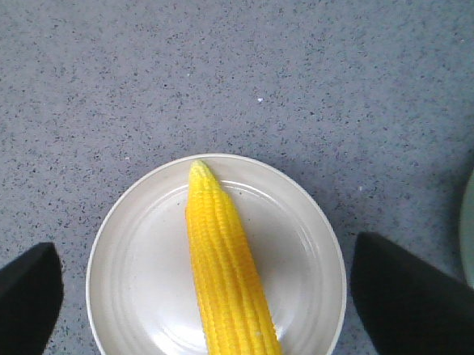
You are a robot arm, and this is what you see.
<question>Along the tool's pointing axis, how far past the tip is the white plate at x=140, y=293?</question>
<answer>about 16.3cm</answer>
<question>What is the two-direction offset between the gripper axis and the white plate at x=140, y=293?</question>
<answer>left by 5.0cm, down by 14.4cm</answer>
